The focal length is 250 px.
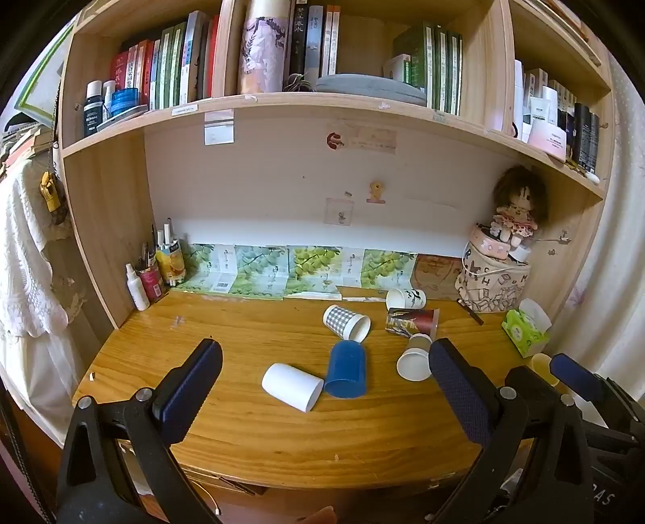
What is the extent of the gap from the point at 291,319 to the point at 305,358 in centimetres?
11.7

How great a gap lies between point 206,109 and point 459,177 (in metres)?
0.596

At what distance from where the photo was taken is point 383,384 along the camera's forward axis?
0.423 m

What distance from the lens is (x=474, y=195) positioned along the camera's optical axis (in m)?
0.571

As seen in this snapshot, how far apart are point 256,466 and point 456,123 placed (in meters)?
0.551

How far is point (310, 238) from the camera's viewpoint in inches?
25.67

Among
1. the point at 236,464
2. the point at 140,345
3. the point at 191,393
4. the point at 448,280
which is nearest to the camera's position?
the point at 191,393

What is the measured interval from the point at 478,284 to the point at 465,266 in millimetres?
78

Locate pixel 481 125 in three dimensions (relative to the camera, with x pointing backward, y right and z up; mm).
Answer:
(-237, 210, 191)

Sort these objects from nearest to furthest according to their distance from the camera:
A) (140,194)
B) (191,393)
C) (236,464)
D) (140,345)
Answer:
1. (191,393)
2. (236,464)
3. (140,345)
4. (140,194)

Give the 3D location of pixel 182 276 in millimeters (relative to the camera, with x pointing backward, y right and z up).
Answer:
(-644, -411, -21)

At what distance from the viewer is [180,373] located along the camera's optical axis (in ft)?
0.251

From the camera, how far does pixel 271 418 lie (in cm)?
35.2

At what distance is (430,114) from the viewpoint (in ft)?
0.778

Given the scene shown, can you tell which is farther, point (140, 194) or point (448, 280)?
point (448, 280)

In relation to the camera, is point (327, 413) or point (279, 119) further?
point (279, 119)

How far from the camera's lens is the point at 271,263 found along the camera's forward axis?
0.692 meters

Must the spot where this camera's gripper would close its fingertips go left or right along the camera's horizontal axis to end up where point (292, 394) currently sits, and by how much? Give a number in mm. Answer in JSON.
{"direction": "left", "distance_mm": 48}

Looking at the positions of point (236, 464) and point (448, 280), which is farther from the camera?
point (448, 280)

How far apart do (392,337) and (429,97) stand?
1.644ft

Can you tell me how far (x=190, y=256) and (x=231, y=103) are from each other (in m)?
0.563

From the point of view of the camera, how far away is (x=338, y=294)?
25.91 inches

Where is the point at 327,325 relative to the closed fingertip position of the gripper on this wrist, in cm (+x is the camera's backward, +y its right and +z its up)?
(-39.6, 1.1, -8.5)

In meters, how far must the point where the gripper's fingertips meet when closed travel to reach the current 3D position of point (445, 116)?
0.290

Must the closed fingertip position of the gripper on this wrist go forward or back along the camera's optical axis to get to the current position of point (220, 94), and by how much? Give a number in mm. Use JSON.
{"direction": "forward", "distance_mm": 96}

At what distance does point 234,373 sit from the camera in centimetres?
42.3

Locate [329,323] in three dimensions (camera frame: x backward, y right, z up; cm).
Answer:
(-51.7, 1.4, -11.3)
